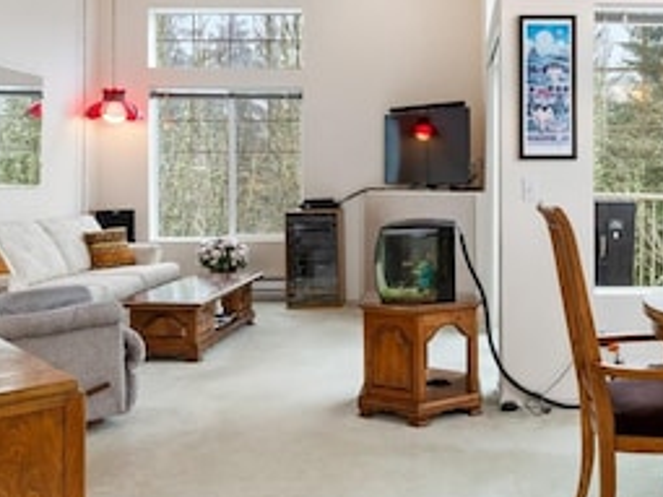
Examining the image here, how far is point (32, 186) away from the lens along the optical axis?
6757mm

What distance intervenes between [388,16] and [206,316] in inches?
139

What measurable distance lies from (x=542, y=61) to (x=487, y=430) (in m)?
1.78

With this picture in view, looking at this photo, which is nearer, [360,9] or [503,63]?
[503,63]

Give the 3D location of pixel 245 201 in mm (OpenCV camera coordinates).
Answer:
(-773, -473, 7719)

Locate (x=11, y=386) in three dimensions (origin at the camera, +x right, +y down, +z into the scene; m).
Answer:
(-0.55, 0.23, 1.53)

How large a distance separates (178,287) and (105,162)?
2.40 metres

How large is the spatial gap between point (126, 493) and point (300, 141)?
4.86 metres

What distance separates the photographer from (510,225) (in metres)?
3.79

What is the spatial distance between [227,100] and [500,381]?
4.69m

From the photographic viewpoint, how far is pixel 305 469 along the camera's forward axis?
3.21 m

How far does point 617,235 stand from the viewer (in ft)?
13.1

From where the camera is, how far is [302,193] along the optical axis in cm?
758

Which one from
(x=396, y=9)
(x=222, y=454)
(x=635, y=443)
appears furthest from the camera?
(x=396, y=9)

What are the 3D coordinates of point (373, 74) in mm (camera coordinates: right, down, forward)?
(419, -1673, 7348)

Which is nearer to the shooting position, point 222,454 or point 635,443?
point 635,443

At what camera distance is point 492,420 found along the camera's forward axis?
12.1 feet

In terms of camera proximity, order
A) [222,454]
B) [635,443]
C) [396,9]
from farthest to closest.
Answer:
[396,9] → [222,454] → [635,443]

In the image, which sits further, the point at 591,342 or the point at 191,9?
the point at 191,9

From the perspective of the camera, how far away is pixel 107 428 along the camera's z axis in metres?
3.90

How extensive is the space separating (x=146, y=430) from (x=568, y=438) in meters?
1.90

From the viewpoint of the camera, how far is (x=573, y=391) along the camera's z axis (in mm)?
3808

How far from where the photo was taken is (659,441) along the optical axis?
7.20 ft
